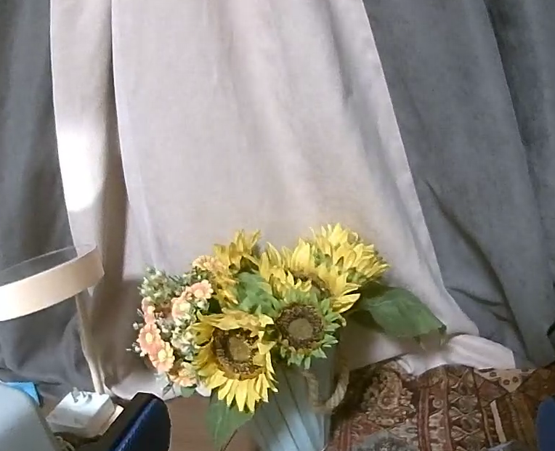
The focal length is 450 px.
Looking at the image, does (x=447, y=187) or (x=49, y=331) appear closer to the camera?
(x=447, y=187)

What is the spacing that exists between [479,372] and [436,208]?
25.9cm

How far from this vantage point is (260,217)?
21.16 inches

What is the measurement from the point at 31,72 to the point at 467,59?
571 millimetres

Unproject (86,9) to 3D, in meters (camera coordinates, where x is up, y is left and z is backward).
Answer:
(0.285, 0.261, -0.503)

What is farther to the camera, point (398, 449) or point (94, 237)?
point (94, 237)

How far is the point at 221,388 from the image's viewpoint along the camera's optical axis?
0.38 metres

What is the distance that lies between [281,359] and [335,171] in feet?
0.74

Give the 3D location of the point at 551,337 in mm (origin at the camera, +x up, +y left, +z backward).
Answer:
(-148, -364, -505)

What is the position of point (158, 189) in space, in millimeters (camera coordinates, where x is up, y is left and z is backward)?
(46, 153, -556)

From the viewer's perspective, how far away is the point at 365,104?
481 mm

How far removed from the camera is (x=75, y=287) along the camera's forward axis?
1.518ft

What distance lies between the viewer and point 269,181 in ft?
1.71

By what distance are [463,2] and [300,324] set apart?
14.39 inches

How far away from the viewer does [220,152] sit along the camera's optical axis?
0.53m

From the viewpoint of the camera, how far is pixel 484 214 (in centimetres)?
46.7

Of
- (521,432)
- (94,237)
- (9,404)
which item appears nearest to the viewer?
(9,404)

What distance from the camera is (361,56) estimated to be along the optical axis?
0.47 metres

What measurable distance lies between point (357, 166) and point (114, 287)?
0.40 meters

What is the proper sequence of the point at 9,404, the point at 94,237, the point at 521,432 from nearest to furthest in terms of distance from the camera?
the point at 9,404 < the point at 521,432 < the point at 94,237

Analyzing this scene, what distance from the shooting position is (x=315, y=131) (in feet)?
1.61

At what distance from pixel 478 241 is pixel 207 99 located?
358 millimetres

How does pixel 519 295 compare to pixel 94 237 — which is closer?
pixel 519 295
